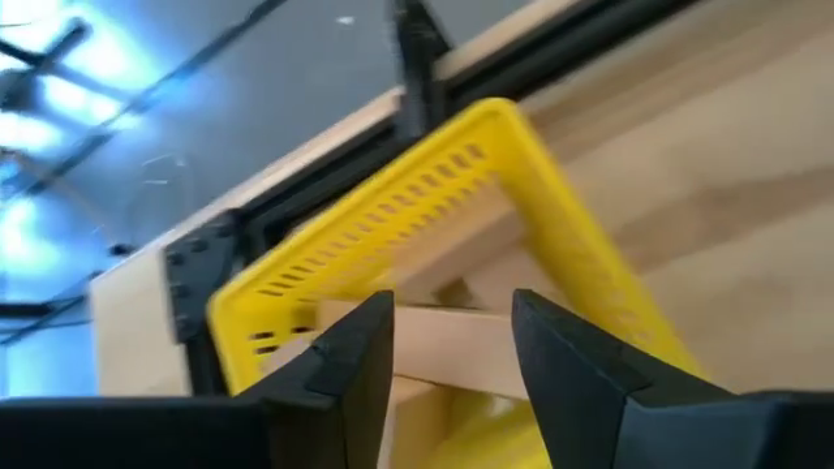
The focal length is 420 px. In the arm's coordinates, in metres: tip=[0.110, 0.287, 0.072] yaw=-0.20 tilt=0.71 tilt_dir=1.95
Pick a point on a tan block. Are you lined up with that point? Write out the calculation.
Tan block: at (448, 351)
Spot straight below the gripper: (503, 318)
Gap right in the image: about -0.020 m
Gap up in the image: about -0.011 m
Image right, in the arm's axes = (cos(yaw), sin(yaw)) = (cos(-0.20), sin(-0.20)) = (0.980, -0.199)
Image up, in the arm's axes = (-sin(yaw), cos(yaw)) = (0.199, 0.980)
Move = gap right * image right + gap up * image up = -0.020 * (0.980, -0.199) + (-0.011) * (0.199, 0.980) = (-0.022, -0.007) m
Goal = tip + move = (0.110, 0.287) + (-0.022, -0.007) = (0.088, 0.280) m
Length of the move = sqrt((-0.022)^2 + (-0.007)^2) = 0.023 m
Lined up (within 0.02 m)? 0.023 >= 0.02, so no
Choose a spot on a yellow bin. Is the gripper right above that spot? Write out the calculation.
Yellow bin: at (443, 196)
Spot straight below the gripper: (503, 318)
Gap right in the image: about -0.025 m
Gap up in the image: about 0.051 m
Image right, in the arm's axes = (cos(yaw), sin(yaw)) = (cos(-0.20), sin(-0.20)) = (0.980, -0.199)
Image up, in the arm's axes = (-sin(yaw), cos(yaw)) = (0.199, 0.980)
Move = gap right * image right + gap up * image up = -0.025 * (0.980, -0.199) + 0.051 * (0.199, 0.980) = (-0.014, 0.055) m
Goal = tip + move = (0.110, 0.287) + (-0.014, 0.055) = (0.096, 0.342) m
Length of the move = sqrt((-0.014)^2 + 0.055^2) = 0.057 m
Lined up (within 0.02 m)? 0.057 >= 0.02, so no
